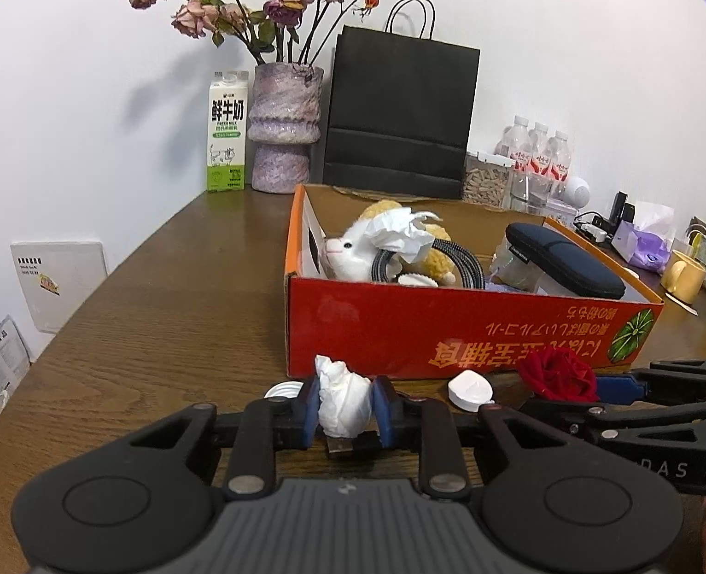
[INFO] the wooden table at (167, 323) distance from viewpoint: 24.1 centimetres.
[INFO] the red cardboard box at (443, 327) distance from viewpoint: 19.4 centimetres.
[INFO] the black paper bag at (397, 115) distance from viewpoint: 55.2 centimetres.
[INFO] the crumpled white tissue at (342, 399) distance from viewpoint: 13.9 centimetres.
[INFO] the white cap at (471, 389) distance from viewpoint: 19.7 centimetres.
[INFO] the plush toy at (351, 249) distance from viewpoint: 27.9 centimetres.
